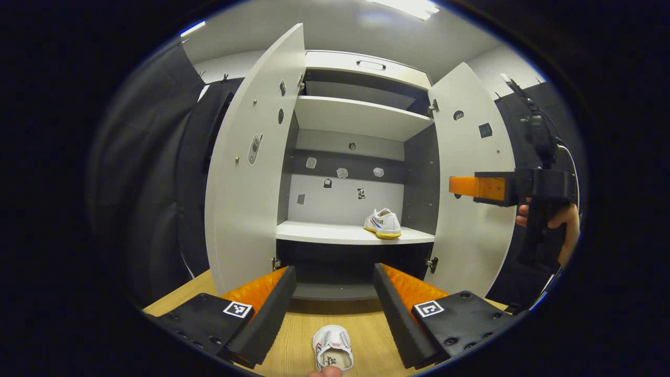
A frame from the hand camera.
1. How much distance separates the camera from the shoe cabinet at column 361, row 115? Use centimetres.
51.5 cm
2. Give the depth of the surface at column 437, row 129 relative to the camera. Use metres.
0.439 m
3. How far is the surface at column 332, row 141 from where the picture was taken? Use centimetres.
64.6 cm
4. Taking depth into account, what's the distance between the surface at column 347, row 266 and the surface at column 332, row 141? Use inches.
22.1 in
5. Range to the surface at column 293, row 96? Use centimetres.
39.9 cm
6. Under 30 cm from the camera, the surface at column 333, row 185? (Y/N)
N
